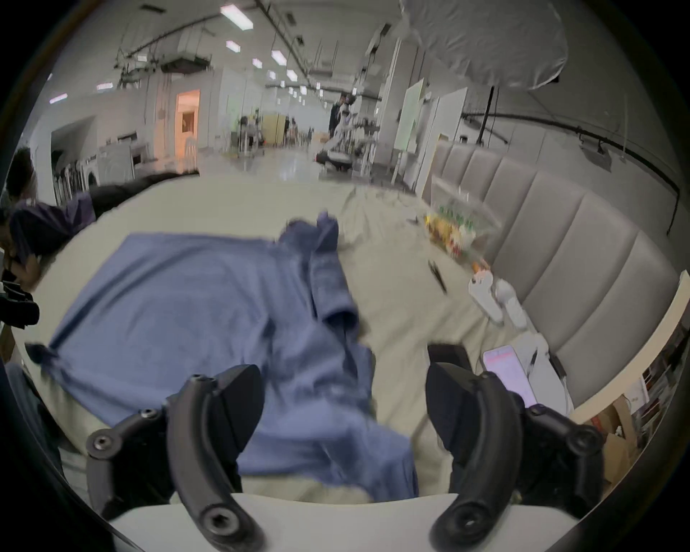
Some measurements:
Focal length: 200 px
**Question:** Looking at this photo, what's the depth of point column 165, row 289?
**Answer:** Roughly 27.8 cm.

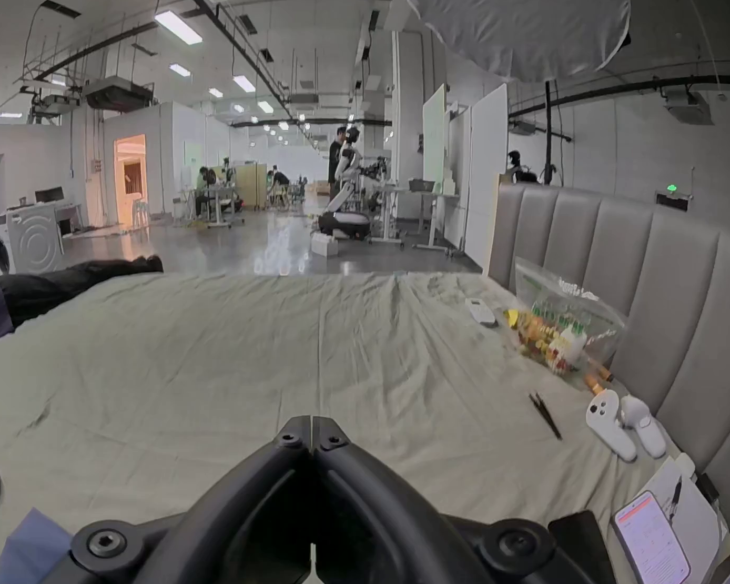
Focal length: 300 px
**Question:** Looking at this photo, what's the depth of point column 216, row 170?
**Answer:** Roughly 573.6 cm.

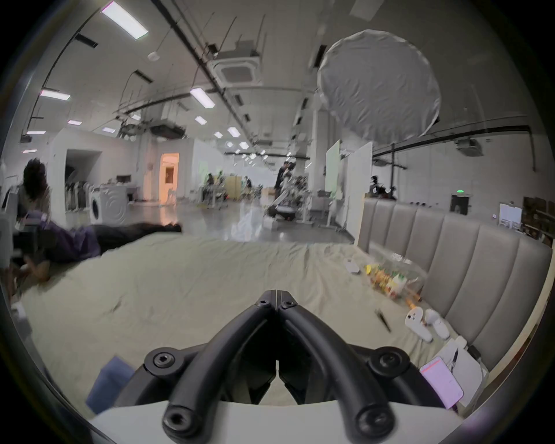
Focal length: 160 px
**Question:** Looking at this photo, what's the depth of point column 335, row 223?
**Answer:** Roughly 427.3 cm.

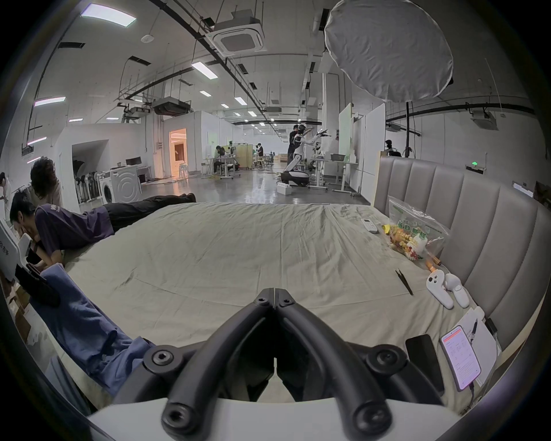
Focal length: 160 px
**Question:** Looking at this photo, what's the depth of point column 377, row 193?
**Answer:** Roughly 92.0 cm.

